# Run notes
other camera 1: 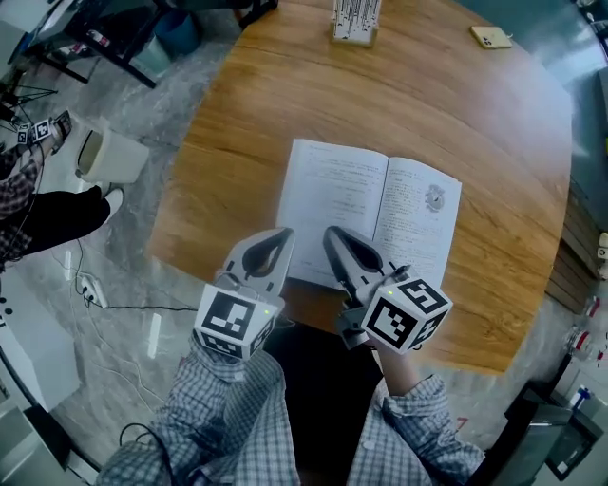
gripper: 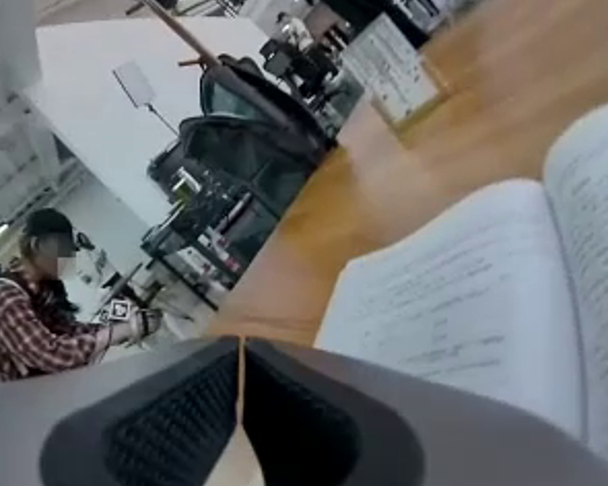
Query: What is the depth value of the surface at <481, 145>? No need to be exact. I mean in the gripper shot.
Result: 277 mm
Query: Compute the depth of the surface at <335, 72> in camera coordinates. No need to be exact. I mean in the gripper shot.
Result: 3688 mm
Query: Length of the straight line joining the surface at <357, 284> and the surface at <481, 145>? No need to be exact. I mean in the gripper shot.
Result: 176 mm
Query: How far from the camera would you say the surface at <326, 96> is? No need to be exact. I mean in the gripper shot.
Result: 3681 mm
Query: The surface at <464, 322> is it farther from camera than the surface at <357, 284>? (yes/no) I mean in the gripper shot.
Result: no
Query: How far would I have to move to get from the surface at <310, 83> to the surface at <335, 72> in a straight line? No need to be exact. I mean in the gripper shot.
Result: 444 mm
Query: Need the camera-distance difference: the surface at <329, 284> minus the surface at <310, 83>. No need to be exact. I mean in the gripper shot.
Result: -3201 mm
